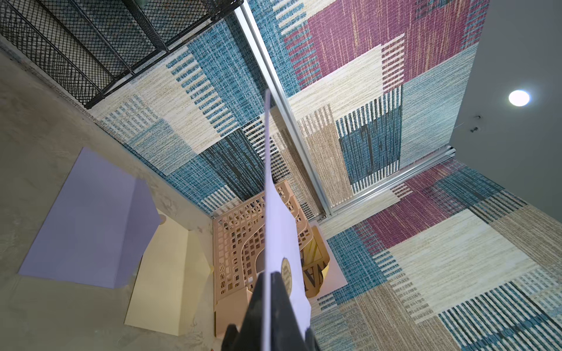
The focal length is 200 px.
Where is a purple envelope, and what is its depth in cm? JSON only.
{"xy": [102, 221], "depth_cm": 33.3}
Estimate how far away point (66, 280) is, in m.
0.25
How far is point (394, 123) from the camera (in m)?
0.66
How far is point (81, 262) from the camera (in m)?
0.28
